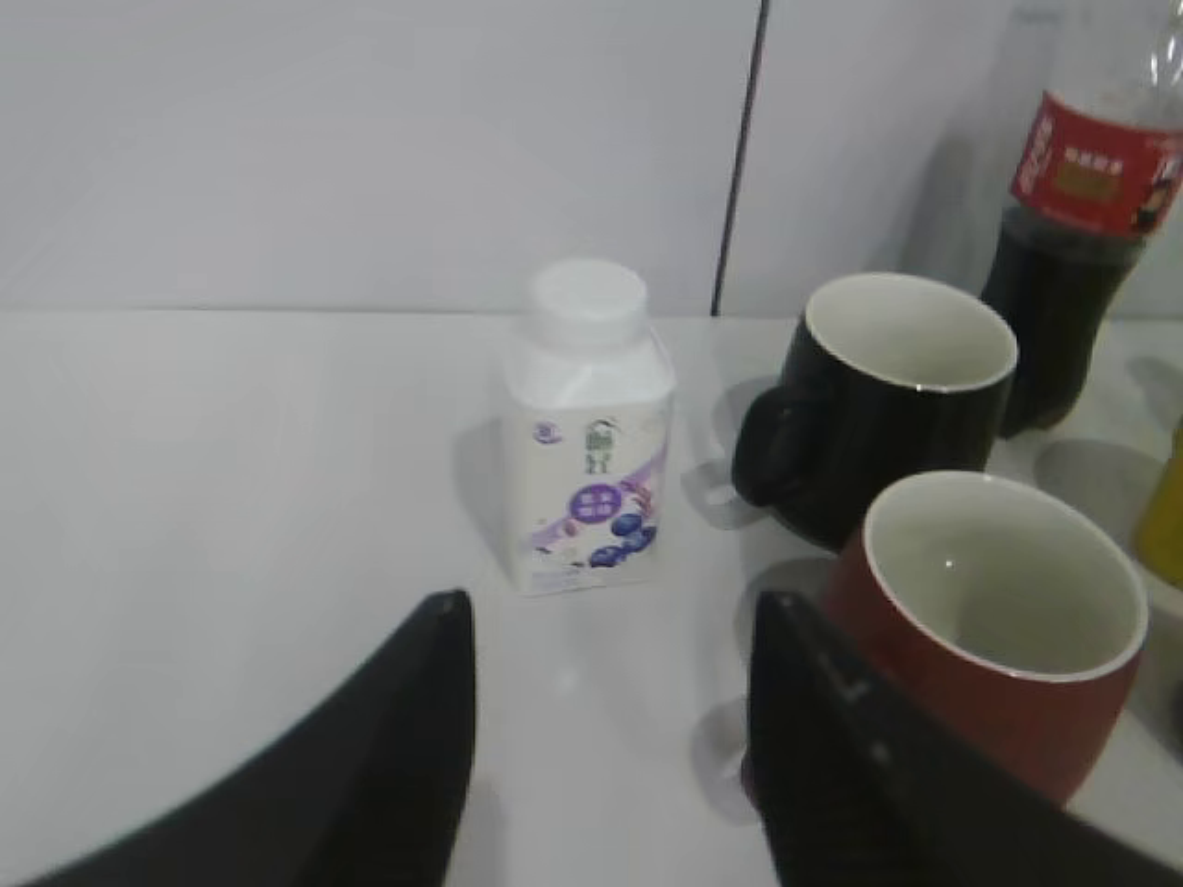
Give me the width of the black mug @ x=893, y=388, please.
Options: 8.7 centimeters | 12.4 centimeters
8.7 centimeters
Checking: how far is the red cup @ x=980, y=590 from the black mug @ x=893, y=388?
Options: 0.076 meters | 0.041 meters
0.076 meters
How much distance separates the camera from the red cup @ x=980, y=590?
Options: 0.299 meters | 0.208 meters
0.299 meters
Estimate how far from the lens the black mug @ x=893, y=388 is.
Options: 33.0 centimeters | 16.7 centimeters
33.0 centimeters
